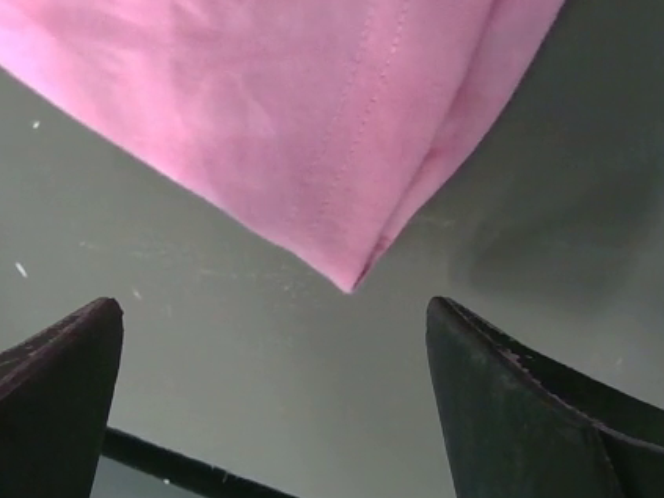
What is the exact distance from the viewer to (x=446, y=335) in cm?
13.3

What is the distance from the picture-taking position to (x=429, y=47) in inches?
4.31

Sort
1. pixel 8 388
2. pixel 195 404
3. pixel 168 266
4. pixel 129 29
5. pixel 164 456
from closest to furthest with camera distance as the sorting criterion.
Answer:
pixel 8 388
pixel 129 29
pixel 168 266
pixel 195 404
pixel 164 456

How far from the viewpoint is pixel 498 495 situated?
0.104 meters

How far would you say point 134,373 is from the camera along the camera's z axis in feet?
0.884

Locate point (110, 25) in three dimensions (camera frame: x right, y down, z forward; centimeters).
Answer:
(-4.9, -4.9, 13.1)

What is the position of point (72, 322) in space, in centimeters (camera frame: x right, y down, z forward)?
(-5.1, 1.5, 11.8)

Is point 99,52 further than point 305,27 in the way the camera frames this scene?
Yes

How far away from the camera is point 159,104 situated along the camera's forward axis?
0.468 ft

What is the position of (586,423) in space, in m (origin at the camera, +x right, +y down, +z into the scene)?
(0.031, 0.021, 0.078)

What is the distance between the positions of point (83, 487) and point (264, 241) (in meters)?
0.082

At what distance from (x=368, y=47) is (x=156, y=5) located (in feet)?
0.152

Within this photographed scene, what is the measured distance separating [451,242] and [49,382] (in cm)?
9.4

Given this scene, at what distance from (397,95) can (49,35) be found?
8.4 centimetres

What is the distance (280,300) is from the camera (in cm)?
19.2

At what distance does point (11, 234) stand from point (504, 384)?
20.2 cm

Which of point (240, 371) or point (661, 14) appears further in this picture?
point (240, 371)

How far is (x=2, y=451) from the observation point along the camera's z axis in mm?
82

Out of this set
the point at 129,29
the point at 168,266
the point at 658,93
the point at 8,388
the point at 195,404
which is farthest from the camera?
the point at 195,404

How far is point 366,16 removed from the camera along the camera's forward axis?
0.109 metres

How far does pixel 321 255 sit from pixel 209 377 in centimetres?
11.2

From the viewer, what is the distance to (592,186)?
127mm

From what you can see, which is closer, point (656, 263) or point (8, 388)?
point (8, 388)
